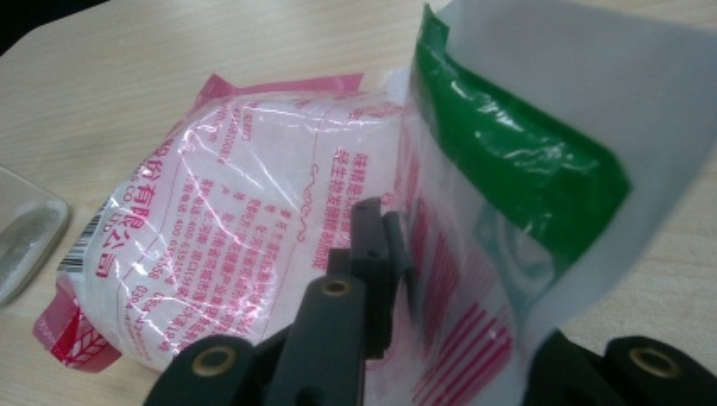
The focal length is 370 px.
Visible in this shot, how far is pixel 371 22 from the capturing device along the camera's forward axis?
217 millimetres

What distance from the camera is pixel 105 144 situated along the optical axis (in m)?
0.26

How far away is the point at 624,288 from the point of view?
10.0cm

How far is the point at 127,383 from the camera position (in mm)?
141

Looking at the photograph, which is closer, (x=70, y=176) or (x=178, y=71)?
(x=70, y=176)

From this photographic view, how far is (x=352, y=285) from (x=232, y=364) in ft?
0.08

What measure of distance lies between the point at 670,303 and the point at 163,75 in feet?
1.09

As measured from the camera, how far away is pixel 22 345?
176 millimetres

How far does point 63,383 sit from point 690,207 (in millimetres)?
237

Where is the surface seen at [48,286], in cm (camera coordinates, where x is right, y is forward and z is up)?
(-16.4, 19.3, -4.4)

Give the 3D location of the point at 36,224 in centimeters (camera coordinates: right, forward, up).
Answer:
(-17.8, 20.2, -1.1)

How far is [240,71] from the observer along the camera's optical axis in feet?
0.80

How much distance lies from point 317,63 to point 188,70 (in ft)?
0.40

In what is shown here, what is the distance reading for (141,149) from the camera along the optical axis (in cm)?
23.6

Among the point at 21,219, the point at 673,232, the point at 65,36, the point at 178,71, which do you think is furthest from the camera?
the point at 65,36

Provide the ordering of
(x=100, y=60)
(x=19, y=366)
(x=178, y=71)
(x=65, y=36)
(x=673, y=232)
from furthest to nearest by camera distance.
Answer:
(x=65, y=36)
(x=100, y=60)
(x=178, y=71)
(x=19, y=366)
(x=673, y=232)

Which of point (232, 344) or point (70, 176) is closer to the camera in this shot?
point (232, 344)

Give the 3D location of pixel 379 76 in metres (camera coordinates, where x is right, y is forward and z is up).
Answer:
(0.012, 0.187, 0.065)

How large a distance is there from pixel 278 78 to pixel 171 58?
0.14 meters

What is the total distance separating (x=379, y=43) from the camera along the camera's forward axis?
20.3cm

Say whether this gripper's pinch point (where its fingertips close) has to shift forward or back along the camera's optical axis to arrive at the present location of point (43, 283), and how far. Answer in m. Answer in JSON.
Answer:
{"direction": "forward", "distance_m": 0.084}

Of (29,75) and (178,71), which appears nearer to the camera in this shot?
(178,71)

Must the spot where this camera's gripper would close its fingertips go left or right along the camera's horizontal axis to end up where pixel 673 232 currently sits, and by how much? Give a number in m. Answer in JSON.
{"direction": "right", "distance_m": 0.082}

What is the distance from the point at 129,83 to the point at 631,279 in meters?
0.36

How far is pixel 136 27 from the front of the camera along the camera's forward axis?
384 mm

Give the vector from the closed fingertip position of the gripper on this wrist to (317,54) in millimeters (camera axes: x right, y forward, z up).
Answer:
(-33, 108, 98)

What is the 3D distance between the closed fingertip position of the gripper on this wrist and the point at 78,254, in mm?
102
